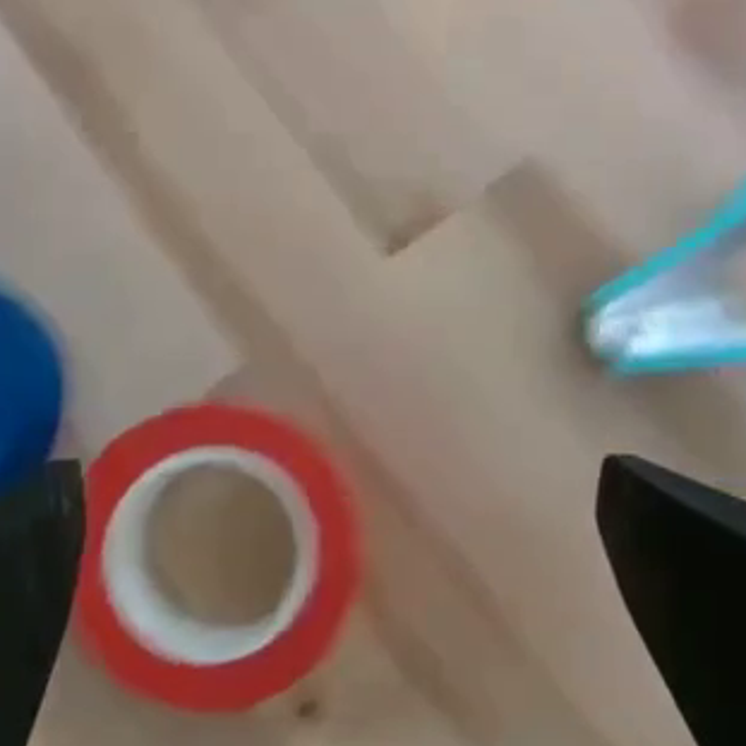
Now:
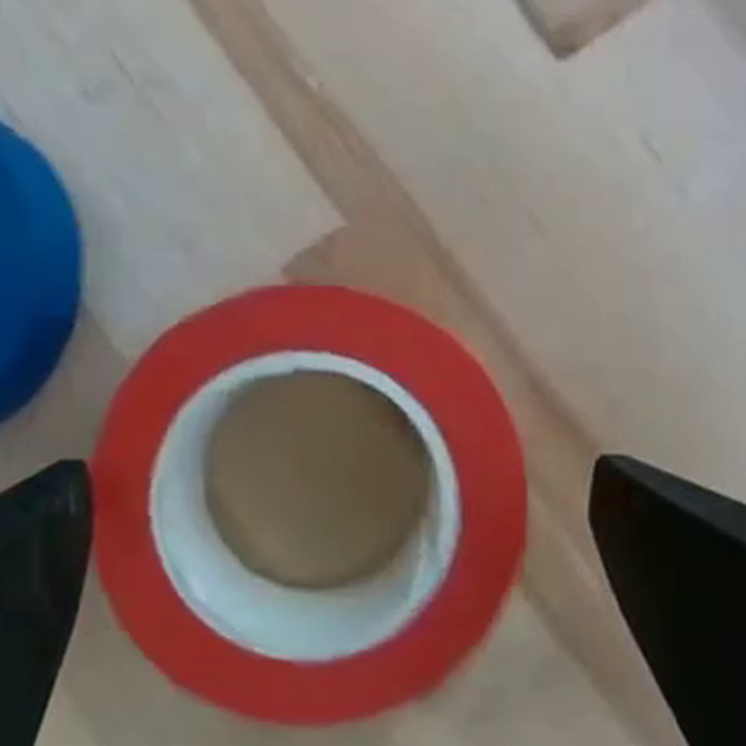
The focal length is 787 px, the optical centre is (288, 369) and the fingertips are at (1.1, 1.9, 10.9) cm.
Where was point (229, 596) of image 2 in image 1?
[157, 624]
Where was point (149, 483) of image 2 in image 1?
[103, 542]
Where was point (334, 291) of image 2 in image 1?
[237, 407]
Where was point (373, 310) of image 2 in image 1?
[261, 420]
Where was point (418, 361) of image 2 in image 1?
[283, 454]
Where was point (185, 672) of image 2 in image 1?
[125, 671]
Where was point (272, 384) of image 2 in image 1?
[192, 473]
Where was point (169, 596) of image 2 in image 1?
[114, 622]
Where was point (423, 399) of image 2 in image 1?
[293, 480]
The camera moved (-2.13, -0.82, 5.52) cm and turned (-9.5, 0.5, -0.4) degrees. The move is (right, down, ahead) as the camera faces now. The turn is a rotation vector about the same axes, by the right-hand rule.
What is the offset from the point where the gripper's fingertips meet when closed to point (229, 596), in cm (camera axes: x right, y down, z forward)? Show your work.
Match in image 1: (157, 624)
Lens distortion: small
Corrected for the turn = (157, 624) rotated by (9.5, -0.5, 0.4) degrees = (154, 485)
Shift in y = 485 - 596 = -111 px
Pixels from centre = 485 - 369 = 116 px
Depth = (focal length × move down - pixels from centre × move ahead) / shift = (787 × (-0.82) - 116 × 5.52) / (-111) = (-645.34 - 640.32) / (-111) = -1285.66 / (-111) = 11.6 cm
Right of the camera = (x - centre x) × depth / focal length = (229 - 288) × 11.6 / 787 = -0.9 cm
Down from the camera = (y - centre y) × depth / focal length = (596 - 369) × 11.6 / 787 = 3.3 cm
From the fingertips = (right, down, depth) - fingertips = (-0.9, 3.3, 11.6) - (1.1, 1.9, 10.9) = (-2.0, 1.4, 0.7) cm
If I closed now, would that point be between the fingertips? maybe
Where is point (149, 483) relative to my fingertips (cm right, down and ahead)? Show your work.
Match in image 1: (103, 542)
Lens distortion: small
Corrected for the turn = (103, 542) rotated by (9.5, -0.5, 0.4) degrees = (99, 408)
Shift in y = 408 - 483 = -75 px
Pixels from centre = 408 - 369 = 39 px
Depth = (focal length × move down - pixels from centre × move ahead) / shift = (787 × (-0.82) - 39 × 5.52) / (-75) = (-645.34 - 215.28) / (-75) = -860.62 / (-75) = 11.5 cm
Right of the camera = (x - centre x) × depth / focal length = (149 - 288) × 11.5 / 787 = -2.0 cm
Down from the camera = (y - centre y) × depth / focal length = (483 - 369) × 11.5 / 787 = 1.7 cm
From the fingertips = (right, down, depth) - fingertips = (-2.0, 1.7, 11.5) - (1.1, 1.9, 10.9) = (-3.1, -0.2, 0.6) cm
If I closed now, would that point be between the fingertips? maybe
